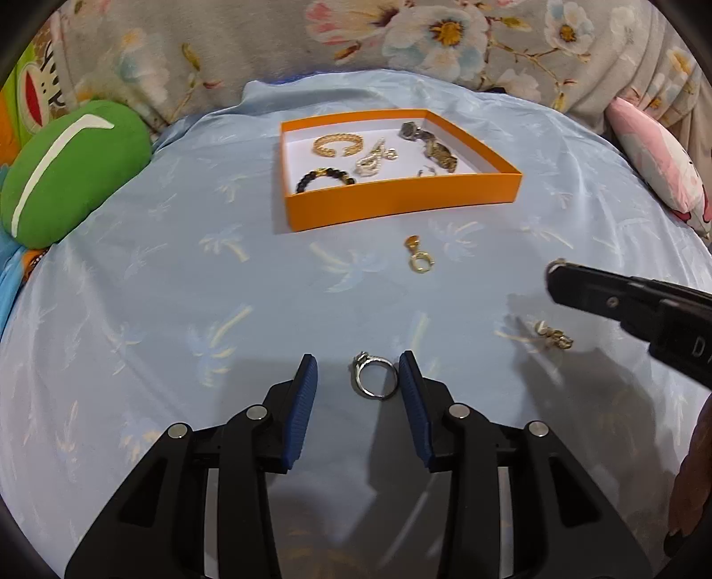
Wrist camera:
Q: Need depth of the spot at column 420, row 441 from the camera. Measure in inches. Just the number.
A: 2.9
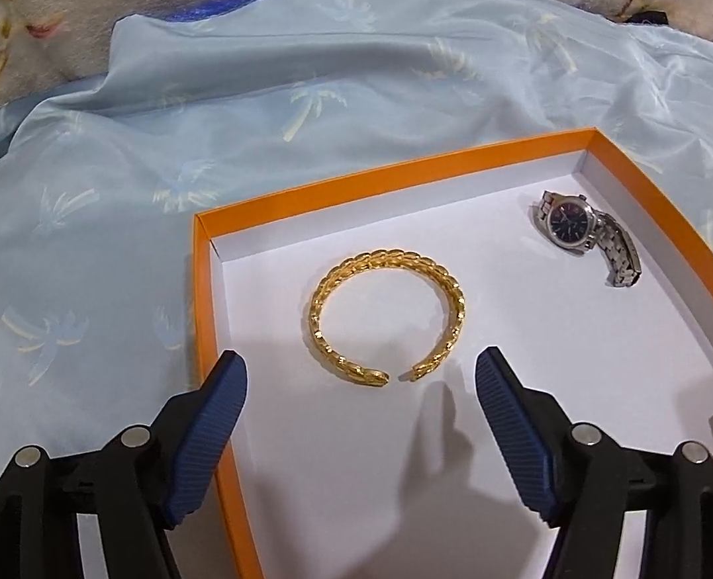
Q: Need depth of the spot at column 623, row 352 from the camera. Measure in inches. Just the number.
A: 5.6
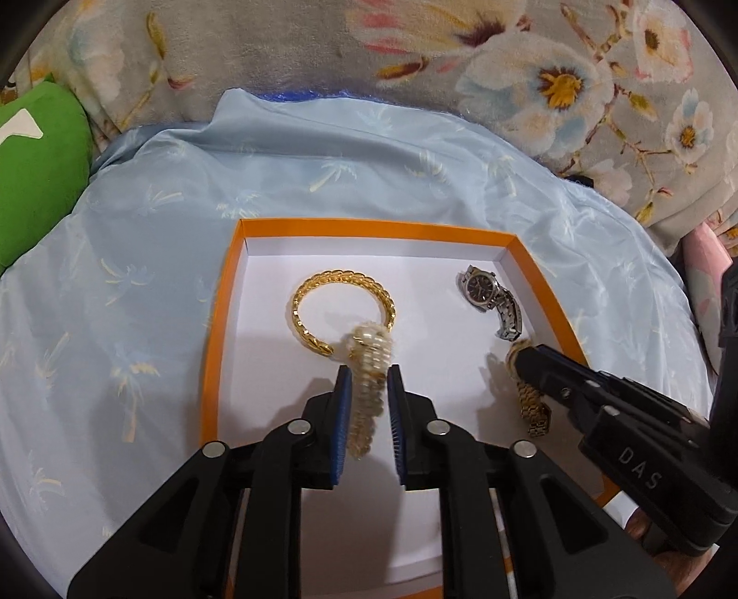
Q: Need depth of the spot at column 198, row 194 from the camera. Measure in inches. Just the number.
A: 8.0
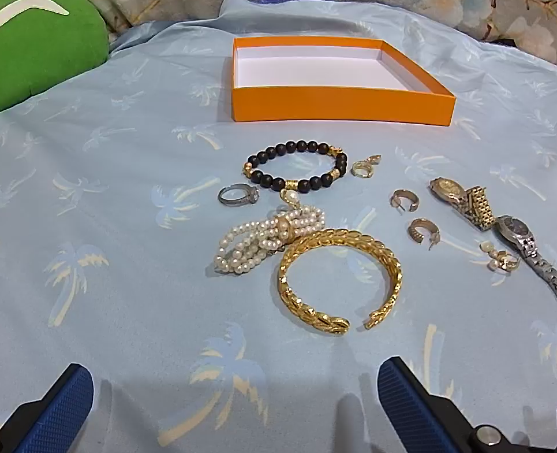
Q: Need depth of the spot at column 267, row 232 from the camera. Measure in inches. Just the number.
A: 6.8
